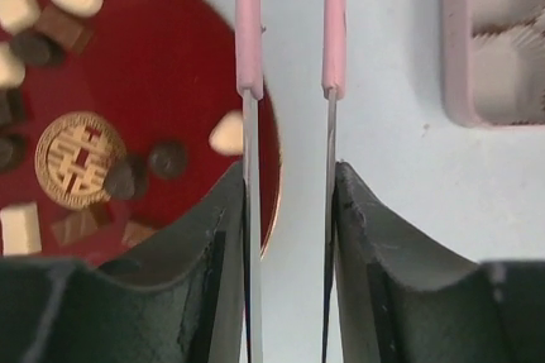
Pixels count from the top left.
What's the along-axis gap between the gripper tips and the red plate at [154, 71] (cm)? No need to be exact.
17 cm.
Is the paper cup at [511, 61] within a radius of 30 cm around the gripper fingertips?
Yes.
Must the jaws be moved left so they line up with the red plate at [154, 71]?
Yes.
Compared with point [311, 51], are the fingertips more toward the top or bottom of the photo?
Bottom.
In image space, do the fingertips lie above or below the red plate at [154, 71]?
Below.
